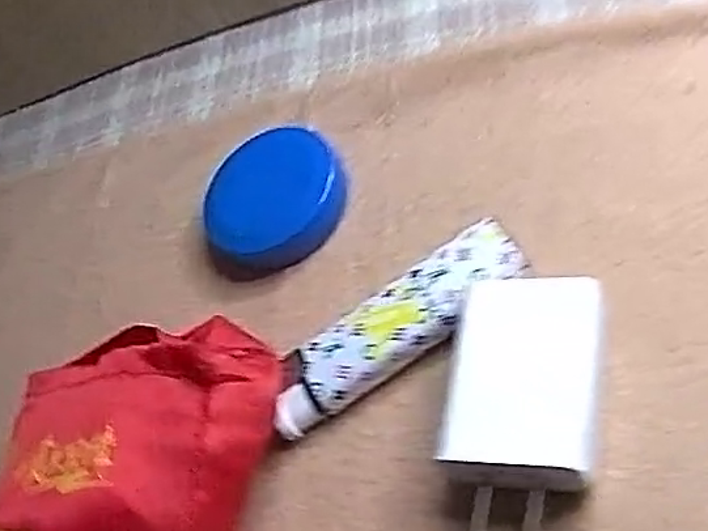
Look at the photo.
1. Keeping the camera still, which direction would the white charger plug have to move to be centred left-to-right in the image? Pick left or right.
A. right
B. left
B.
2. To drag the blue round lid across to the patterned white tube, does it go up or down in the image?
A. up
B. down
B.
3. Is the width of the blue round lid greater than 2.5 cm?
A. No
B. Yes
B.
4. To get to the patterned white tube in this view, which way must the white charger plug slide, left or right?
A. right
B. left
B.
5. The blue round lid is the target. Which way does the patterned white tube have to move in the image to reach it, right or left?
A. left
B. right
A.
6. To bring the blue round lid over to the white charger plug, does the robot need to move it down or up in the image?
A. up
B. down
B.
